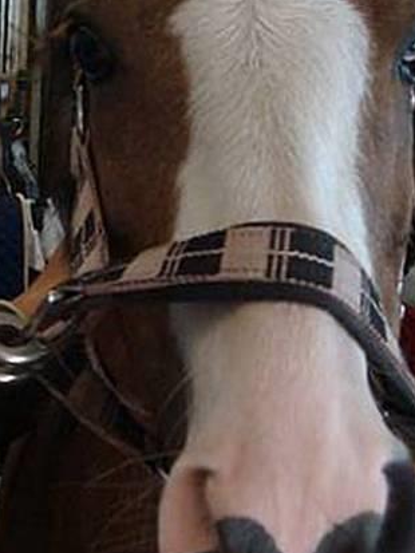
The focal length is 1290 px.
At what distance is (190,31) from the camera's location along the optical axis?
104cm

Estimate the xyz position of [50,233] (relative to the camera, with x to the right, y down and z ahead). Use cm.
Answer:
(-27, -7, 222)

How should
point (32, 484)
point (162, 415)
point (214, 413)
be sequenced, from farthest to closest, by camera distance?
point (32, 484) → point (162, 415) → point (214, 413)

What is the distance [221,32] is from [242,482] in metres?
0.38

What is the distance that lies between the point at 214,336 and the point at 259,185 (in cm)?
12

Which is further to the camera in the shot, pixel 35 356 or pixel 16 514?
pixel 16 514

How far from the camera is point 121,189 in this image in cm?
111

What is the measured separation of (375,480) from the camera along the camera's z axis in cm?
86

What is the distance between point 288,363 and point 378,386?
0.18m

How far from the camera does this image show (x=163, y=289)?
38.1 inches

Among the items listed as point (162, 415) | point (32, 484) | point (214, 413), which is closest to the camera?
point (214, 413)

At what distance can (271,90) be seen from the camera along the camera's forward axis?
3.25 feet

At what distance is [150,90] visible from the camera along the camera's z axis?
1.06m

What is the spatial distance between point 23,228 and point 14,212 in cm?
9

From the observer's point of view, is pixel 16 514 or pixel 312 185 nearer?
pixel 312 185

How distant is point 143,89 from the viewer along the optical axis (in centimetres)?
106

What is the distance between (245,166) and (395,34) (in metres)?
0.23

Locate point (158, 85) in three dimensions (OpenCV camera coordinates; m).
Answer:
(-0.04, -0.16, 1.05)

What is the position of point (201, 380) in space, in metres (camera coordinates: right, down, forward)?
(0.00, 0.08, 0.95)

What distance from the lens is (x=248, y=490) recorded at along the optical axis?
0.84 meters

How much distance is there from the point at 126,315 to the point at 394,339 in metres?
0.24

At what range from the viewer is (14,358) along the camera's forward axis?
1.13 meters

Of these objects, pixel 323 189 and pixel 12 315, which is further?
pixel 12 315
